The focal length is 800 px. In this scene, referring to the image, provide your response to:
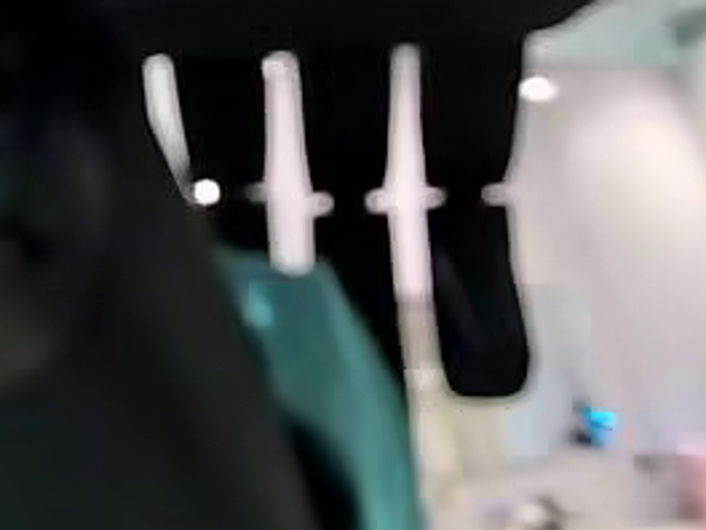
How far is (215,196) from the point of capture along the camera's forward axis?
139 millimetres

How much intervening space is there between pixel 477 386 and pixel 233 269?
49mm

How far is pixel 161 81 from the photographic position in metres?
0.132

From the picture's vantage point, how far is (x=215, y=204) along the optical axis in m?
0.139

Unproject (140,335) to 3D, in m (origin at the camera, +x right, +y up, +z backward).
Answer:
(-0.015, -0.005, -0.058)

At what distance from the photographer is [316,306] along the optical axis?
0.328 ft

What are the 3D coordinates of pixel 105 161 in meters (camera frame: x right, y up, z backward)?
(-0.017, 0.007, -0.056)

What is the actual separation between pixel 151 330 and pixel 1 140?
0.017m

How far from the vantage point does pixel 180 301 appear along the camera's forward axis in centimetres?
6.2

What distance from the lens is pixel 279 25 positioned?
0.079 m

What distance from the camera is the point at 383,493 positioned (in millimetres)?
96

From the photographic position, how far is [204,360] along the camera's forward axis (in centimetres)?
6.4

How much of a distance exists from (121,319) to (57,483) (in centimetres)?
1.3

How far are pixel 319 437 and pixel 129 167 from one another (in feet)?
0.143

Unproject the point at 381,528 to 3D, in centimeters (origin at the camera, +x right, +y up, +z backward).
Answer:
(0.3, -2.9, -9.4)

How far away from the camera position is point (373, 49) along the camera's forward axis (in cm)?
10.1
